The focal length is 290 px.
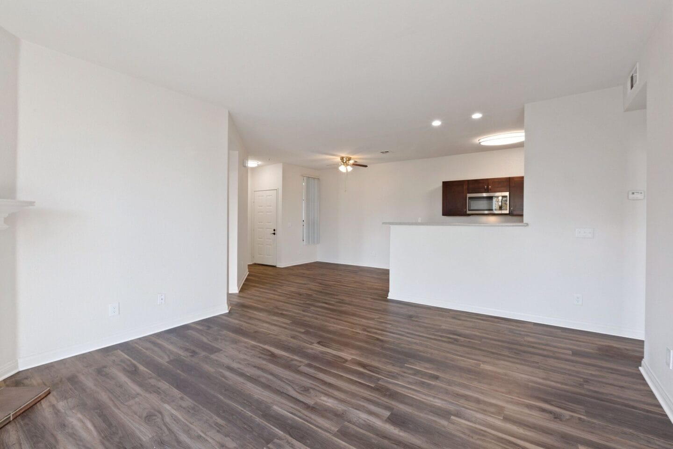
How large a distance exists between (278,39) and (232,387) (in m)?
2.82

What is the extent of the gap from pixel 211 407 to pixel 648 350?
3471mm

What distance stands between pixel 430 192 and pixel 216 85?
520 centimetres

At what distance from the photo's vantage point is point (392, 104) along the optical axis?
12.3 feet

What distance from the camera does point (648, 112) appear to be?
2.43 metres

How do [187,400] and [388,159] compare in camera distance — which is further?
[388,159]

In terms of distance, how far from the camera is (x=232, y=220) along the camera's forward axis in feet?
16.3

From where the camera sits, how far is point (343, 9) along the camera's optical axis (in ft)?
6.72

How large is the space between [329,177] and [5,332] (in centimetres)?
705

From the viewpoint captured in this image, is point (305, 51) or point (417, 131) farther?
point (417, 131)

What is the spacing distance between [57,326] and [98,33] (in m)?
2.57

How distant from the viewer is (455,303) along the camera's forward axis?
14.1 feet

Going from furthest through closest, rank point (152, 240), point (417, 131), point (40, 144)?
point (417, 131) > point (152, 240) > point (40, 144)

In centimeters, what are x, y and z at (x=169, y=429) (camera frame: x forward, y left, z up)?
(180, 103, -127)

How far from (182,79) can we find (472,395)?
13.1 feet

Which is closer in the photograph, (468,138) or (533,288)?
(533,288)

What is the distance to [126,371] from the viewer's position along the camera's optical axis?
2.48m

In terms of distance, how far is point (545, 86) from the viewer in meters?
3.25

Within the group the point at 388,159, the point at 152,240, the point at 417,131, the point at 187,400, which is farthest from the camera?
the point at 388,159

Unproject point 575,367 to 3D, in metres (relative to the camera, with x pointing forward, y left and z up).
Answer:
(2.57, -2.11, -1.27)

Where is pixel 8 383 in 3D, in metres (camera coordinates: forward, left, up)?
(2.28, 2.57, -1.25)

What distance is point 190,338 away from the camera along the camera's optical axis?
3.15 metres

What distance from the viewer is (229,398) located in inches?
83.4
